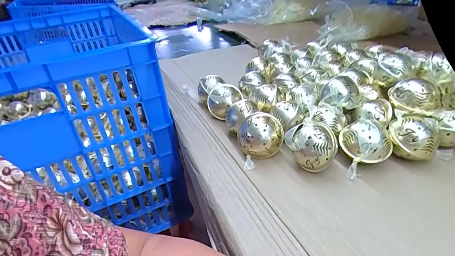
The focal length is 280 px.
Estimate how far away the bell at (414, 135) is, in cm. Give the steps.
Opposite edges: (389, 136), (439, 136)
Real size ≈ 6.3 cm
Size in the image = 439 − 389 = 50 px
Distance from the camera = focal length × real size ÷ size in the image = 280 × 6.3 ÷ 50 = 35.3 cm
